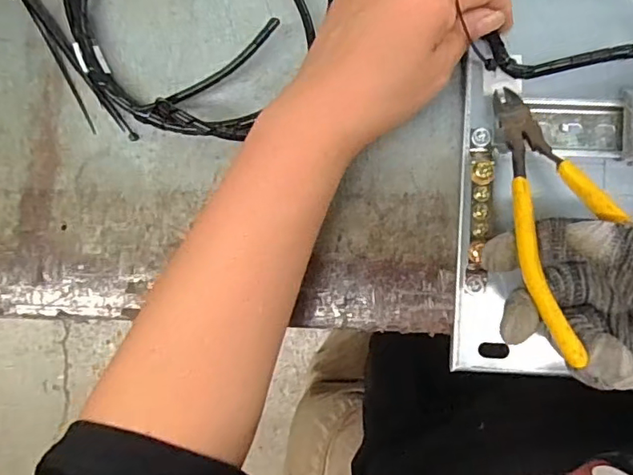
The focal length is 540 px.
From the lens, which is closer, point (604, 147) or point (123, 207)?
point (604, 147)

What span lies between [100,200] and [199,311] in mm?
157

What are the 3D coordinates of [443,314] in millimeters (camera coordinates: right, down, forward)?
(84, 50, 345)

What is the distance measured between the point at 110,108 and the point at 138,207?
0.068m

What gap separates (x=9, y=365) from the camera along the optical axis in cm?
113.0

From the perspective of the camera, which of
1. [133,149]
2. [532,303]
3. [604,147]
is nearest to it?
[532,303]

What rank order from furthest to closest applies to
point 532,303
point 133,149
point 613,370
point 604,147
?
point 133,149
point 604,147
point 532,303
point 613,370

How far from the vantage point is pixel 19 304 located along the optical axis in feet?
1.283

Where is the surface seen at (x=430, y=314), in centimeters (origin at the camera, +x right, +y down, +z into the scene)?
(7.6, 5.0, 34.7)

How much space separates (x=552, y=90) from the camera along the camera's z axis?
0.317 metres

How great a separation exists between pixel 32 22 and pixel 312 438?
1.434ft

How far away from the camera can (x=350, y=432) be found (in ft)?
1.811

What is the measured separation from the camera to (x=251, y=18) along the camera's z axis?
35.9 cm

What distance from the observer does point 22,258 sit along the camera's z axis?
38.7 centimetres

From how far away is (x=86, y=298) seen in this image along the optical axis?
0.382 metres

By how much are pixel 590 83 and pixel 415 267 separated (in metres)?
0.161

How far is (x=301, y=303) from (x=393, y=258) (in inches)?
2.67

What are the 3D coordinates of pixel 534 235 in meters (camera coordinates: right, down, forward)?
(0.114, -0.001, 0.267)

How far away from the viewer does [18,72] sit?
382 millimetres

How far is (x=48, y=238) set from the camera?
1.258 ft

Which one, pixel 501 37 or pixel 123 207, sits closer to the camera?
pixel 501 37

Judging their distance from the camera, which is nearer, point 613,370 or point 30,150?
point 613,370

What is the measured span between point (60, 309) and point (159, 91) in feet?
0.527
